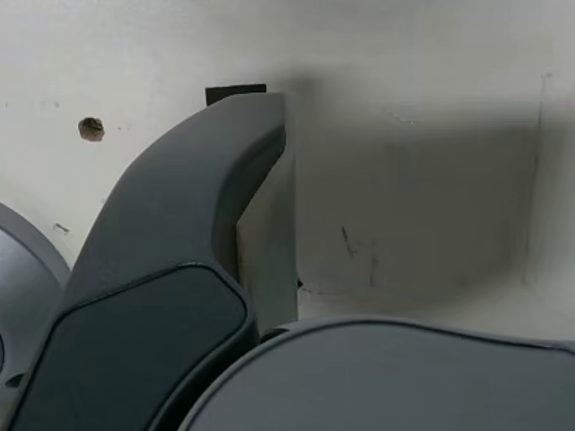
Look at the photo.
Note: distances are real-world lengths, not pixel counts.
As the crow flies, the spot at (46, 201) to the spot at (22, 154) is 0.02m.
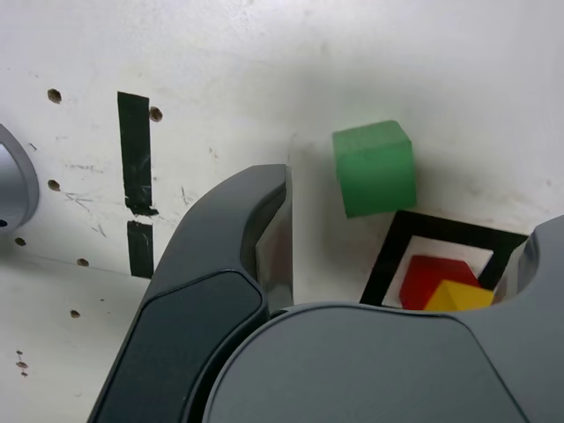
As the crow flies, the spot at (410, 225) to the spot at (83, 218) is 0.24m.
